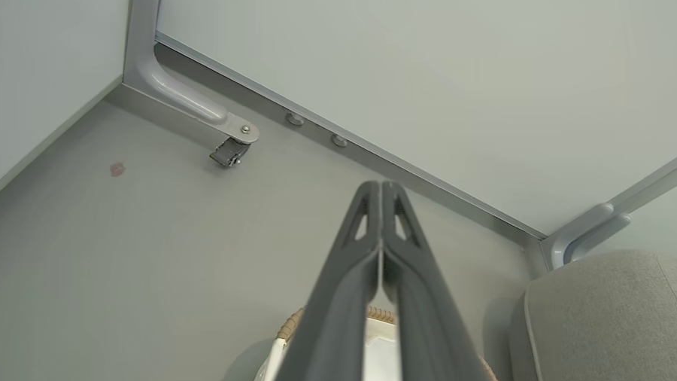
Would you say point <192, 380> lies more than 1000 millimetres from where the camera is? nope
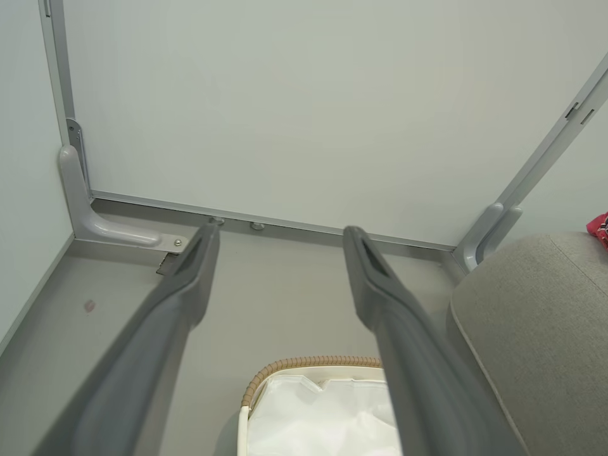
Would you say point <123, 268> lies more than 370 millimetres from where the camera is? yep
